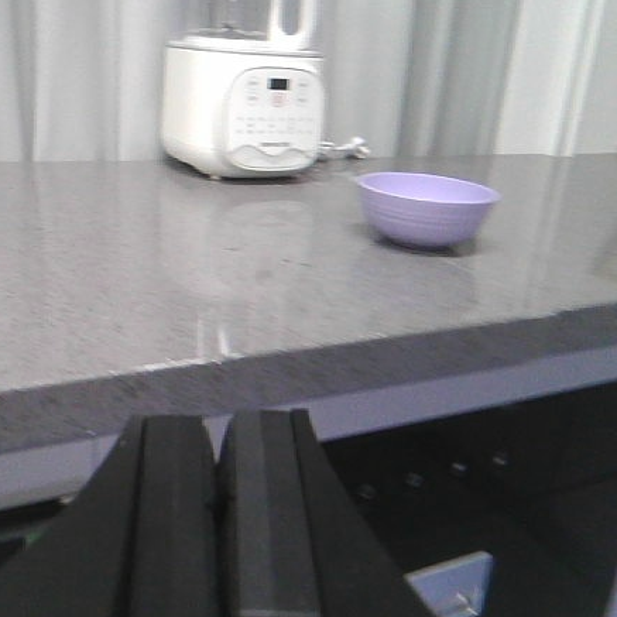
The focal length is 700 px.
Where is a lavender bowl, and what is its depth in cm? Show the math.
Position in the image: (422, 211)
Edge pixels: (362, 205), (484, 216)
Size in the image = sqrt((484 - 362)^2 + (216 - 205)^2) = 122 px
Physical size ≈ 11.4 cm
Depth = focal length * physical size / size in the image = 700 * 11.4 / 122 = 65.4 cm
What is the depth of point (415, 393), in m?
0.540
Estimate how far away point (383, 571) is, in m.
0.079
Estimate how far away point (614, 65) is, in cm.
137.2
